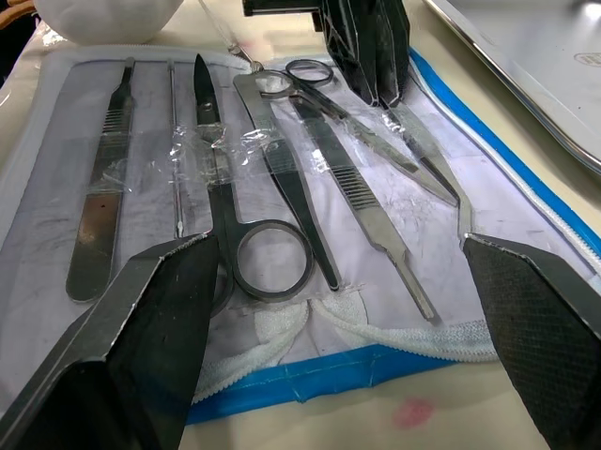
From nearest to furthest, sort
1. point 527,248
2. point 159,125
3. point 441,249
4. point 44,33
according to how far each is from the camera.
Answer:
point 527,248 → point 441,249 → point 159,125 → point 44,33

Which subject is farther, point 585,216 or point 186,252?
point 585,216

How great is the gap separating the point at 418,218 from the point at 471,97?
3.78 inches

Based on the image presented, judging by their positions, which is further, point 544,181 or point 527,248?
point 544,181

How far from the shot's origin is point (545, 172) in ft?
0.460

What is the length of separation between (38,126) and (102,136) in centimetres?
2.8

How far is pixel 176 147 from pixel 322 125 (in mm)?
62

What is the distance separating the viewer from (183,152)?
0.468 ft

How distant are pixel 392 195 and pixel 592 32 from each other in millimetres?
254

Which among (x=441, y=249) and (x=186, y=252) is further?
(x=441, y=249)

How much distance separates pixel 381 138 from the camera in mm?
154

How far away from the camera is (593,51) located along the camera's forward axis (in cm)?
23.7

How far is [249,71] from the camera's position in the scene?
19.6 cm

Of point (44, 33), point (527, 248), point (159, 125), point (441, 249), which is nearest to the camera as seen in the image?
point (527, 248)

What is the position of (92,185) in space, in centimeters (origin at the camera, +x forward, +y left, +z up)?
(12.7, 7.2, 1.2)

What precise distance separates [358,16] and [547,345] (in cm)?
15.3

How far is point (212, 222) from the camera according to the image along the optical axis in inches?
4.71

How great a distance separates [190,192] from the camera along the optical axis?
129 mm

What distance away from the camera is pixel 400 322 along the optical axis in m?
0.101

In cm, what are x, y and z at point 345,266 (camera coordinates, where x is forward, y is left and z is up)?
(11.2, -1.4, -1.4)

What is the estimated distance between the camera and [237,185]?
13.2cm

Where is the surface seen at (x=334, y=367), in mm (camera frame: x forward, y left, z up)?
(91, -9, -37)

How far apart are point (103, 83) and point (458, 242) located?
169 millimetres
